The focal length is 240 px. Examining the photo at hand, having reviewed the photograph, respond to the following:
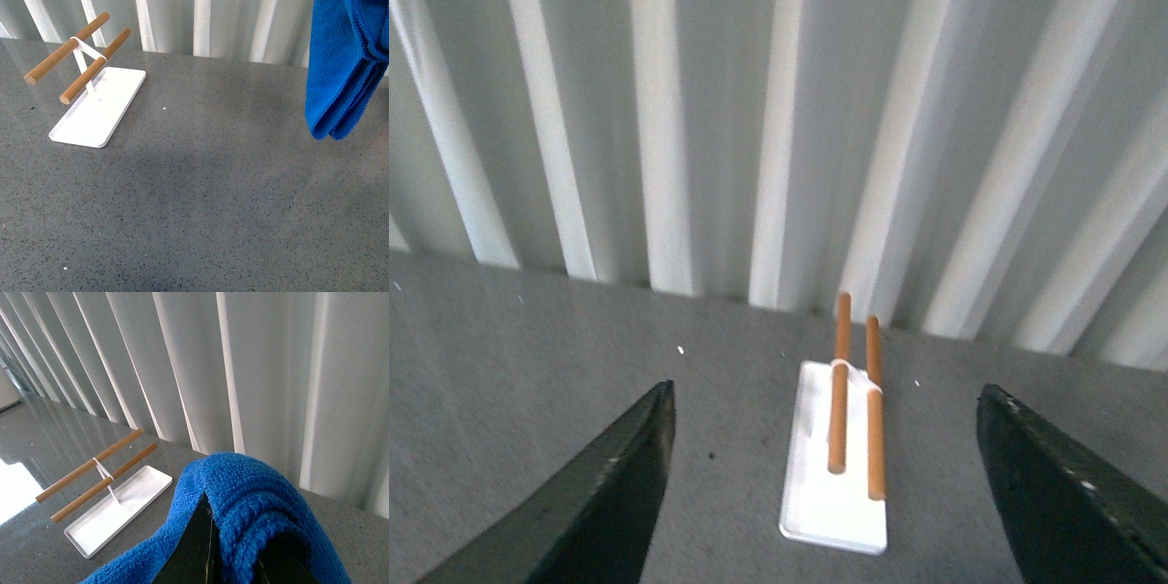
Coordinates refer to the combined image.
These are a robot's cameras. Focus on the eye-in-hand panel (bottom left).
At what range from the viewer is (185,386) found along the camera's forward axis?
0.568 metres

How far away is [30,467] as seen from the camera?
0.823 meters

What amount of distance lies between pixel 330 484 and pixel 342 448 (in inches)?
3.63

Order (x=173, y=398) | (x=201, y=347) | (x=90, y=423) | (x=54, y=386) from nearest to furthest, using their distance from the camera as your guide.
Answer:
(x=201, y=347), (x=173, y=398), (x=90, y=423), (x=54, y=386)

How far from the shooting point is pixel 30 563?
1.632ft

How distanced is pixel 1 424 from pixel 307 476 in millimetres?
1435

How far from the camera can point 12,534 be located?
0.575m

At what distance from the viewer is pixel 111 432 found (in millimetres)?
925

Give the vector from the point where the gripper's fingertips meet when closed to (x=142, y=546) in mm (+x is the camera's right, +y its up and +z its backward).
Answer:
(-30, -23, -3)

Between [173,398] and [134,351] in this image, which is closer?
[134,351]

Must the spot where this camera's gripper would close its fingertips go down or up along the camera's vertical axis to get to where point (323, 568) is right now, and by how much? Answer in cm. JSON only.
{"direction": "down", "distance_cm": 2.4}

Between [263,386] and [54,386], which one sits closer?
[263,386]

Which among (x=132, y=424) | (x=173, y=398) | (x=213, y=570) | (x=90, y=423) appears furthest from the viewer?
(x=90, y=423)

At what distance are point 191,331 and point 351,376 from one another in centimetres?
30.6

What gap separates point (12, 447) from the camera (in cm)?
98.2

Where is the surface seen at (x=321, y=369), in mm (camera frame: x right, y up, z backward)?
(189, 106, -356)

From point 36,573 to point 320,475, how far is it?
60.0 centimetres

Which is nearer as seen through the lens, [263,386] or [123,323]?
[263,386]

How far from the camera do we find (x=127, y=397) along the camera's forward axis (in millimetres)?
789

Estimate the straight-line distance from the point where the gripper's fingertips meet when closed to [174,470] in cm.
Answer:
56.5

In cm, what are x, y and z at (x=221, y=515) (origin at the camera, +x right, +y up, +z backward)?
(0.8, -2.3, -7.4)

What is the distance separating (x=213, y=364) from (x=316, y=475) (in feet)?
1.038

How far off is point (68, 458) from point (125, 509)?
1.260ft

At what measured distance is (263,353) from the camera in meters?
0.427

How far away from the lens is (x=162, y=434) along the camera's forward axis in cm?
78.7

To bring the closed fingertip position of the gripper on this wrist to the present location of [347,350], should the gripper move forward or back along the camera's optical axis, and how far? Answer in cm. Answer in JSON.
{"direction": "forward", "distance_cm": 23.2}

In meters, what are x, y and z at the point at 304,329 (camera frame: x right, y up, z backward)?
(0.172, 0.174, -0.374)
